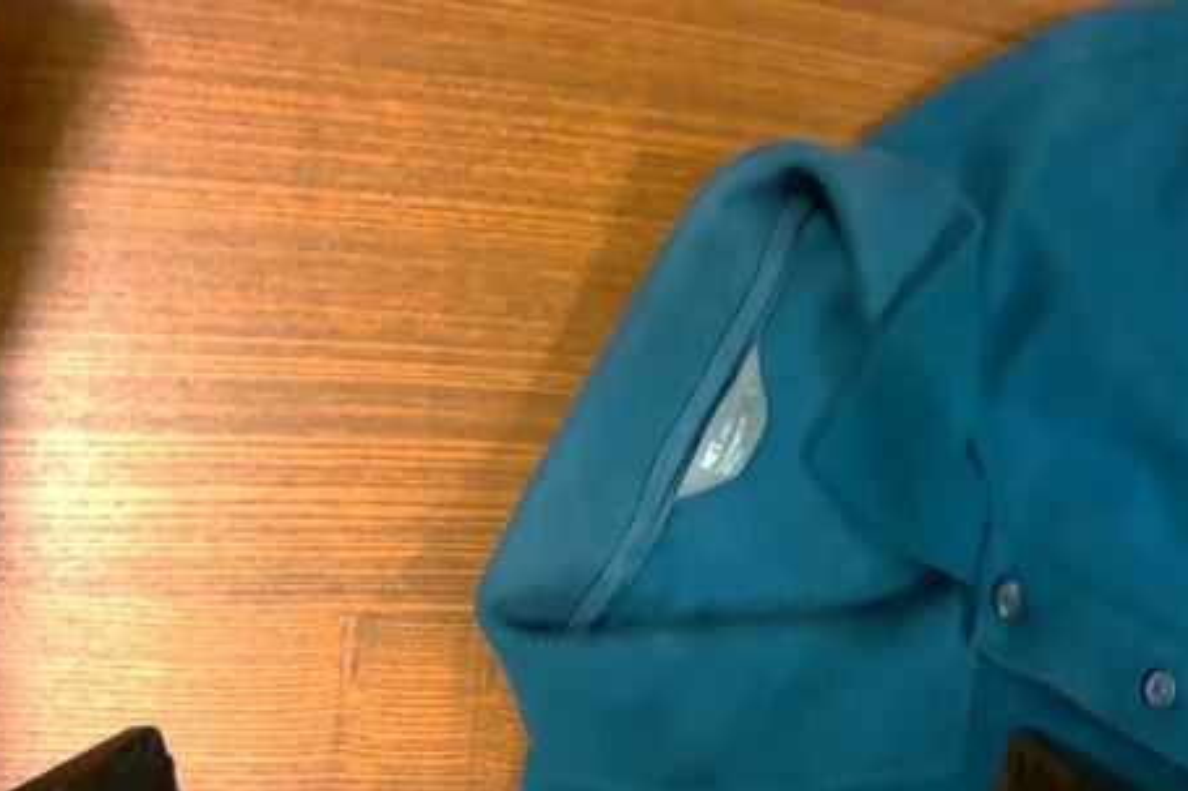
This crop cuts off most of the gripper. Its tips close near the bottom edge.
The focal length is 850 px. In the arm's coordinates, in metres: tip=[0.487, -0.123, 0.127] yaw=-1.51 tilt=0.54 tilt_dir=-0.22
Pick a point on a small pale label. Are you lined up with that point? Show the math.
Small pale label: pixel (732, 434)
Spot straight below the gripper: (507, 630)
Error right in the image ≈ 0.060 m
Error up in the image ≈ 0.052 m
Image right, in the arm's axes = (cos(yaw), sin(yaw)) = (cos(-1.51), sin(-1.51)) = (0.061, -0.998)
Image up, in the arm's axes = (-sin(yaw), cos(yaw)) = (0.998, 0.061)
Move = error right * image right + error up * image up = 0.060 * (0.061, -0.998) + 0.052 * (0.998, 0.061) = (0.056, -0.057) m
Goal = tip + move = (0.487, -0.123) + (0.056, -0.057) = (0.543, -0.180) m
Length of the move = sqrt(0.056^2 + (-0.057)^2) = 0.080 m
Lined up (within 0.02 m)? 0.080 >= 0.02, so no
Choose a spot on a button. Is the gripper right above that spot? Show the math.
Button: pixel (1155, 682)
Spot straight below the gripper: (507, 630)
Error right in the image ≈ 0.190 m
Error up in the image ≈ -0.018 m
Image right, in the arm's axes = (cos(yaw), sin(yaw)) = (cos(-1.51), sin(-1.51)) = (0.061, -0.998)
Image up, in the arm's axes = (-sin(yaw), cos(yaw)) = (0.998, 0.061)
Move = error right * image right + error up * image up = 0.190 * (0.061, -0.998) + (-0.018) * (0.998, 0.061) = (-0.006, -0.191) m
Goal = tip + move = (0.487, -0.123) + (-0.006, -0.191) = (0.481, -0.314) m
Length of the move = sqrt((-0.006)^2 + (-0.191)^2) = 0.191 m
Lined up (within 0.02 m)? 0.191 >= 0.02, so no
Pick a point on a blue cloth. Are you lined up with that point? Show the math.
Blue cloth: pixel (1074, 291)
Spot straight below the gripper: (507, 630)
Error right in the image ≈ 0.169 m
Error up in the image ≈ 0.100 m
Image right, in the arm's axes = (cos(yaw), sin(yaw)) = (cos(-1.51), sin(-1.51)) = (0.061, -0.998)
Image up, in the arm's axes = (-sin(yaw), cos(yaw)) = (0.998, 0.061)
Move = error right * image right + error up * image up = 0.169 * (0.061, -0.998) + 0.100 * (0.998, 0.061) = (0.110, -0.163) m
Goal = tip + move = (0.487, -0.123) + (0.110, -0.163) = (0.597, -0.286) m
Length of the move = sqrt(0.110^2 + (-0.163)^2) = 0.197 m
Lined up (within 0.02 m)? 0.197 >= 0.02, so no
